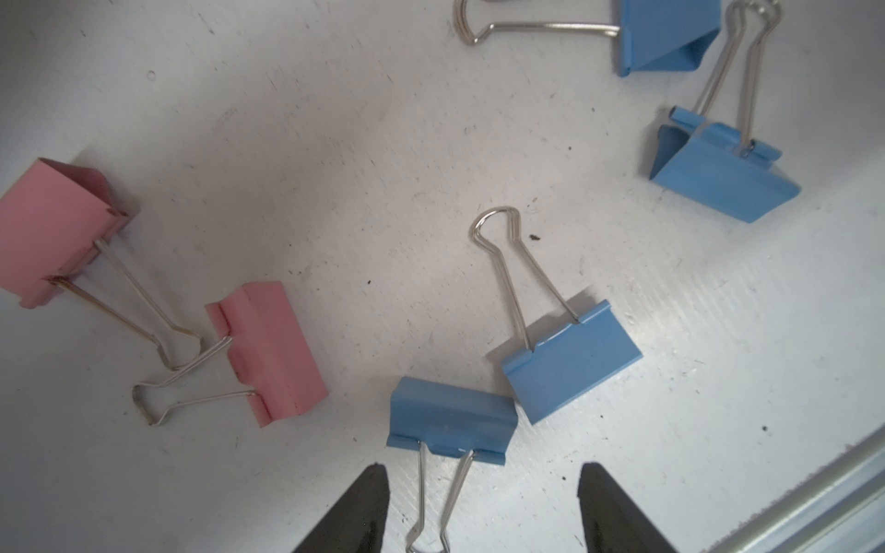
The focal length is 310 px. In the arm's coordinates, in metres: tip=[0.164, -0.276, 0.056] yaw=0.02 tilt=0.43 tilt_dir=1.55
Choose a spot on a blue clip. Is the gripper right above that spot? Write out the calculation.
Blue clip: pixel (452, 420)
Spot straight below the gripper: (468, 428)
Error right in the image ≈ -0.007 m
Error up in the image ≈ 0.003 m
Image right, in the arm's axes = (cos(yaw), sin(yaw)) = (cos(0.02), sin(0.02)) = (1.000, 0.020)
Image up, in the arm's axes = (-sin(yaw), cos(yaw)) = (-0.020, 1.000)
Move = error right · image right + error up · image up = -0.007 · (1.000, 0.020) + 0.003 · (-0.020, 1.000) = (-0.007, 0.003) m
New position = tip + move = (0.164, -0.276) + (-0.007, 0.003) = (0.157, -0.273) m
Distance to move = √((-0.007)² + 0.003²) = 0.008 m
Lined up (within 0.02 m)? 0.008 < 0.02, so yes
